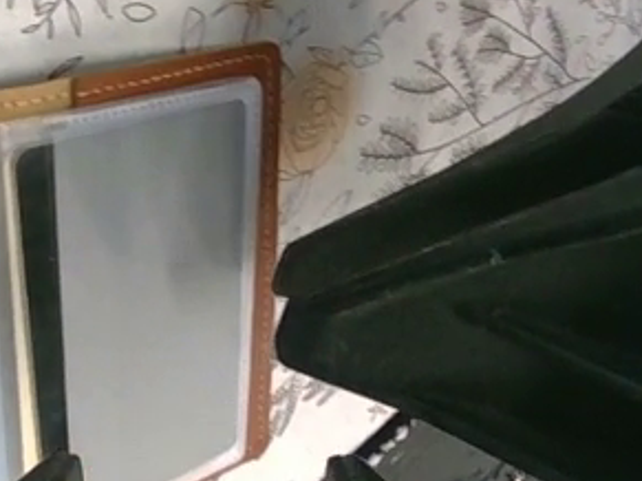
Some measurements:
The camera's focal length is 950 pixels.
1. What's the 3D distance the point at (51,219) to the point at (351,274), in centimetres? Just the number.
5.7
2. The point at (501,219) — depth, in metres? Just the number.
0.174
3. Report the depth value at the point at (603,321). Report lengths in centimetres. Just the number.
17.6
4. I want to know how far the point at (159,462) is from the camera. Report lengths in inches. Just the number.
8.2
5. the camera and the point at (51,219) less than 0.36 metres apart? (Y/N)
Y
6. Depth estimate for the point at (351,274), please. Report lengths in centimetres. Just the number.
18.4
